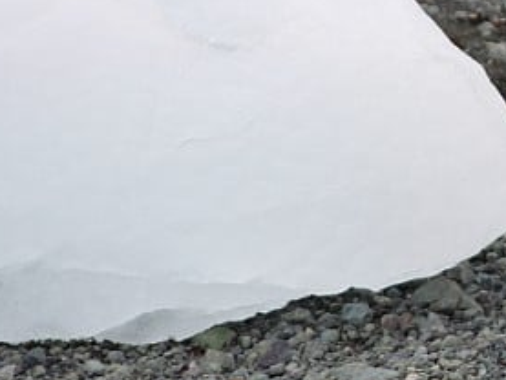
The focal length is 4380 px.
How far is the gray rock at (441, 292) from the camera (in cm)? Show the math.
Edge pixels: (415, 288), (472, 302)
Real size ≈ 16.6 cm
Size in the image = √((472 − 415)² + (302 − 288)²) = 59 px
Distance from the camera = focal length × real size / size in the image = 4380 × 16.6 / 59 = 1232.3 cm
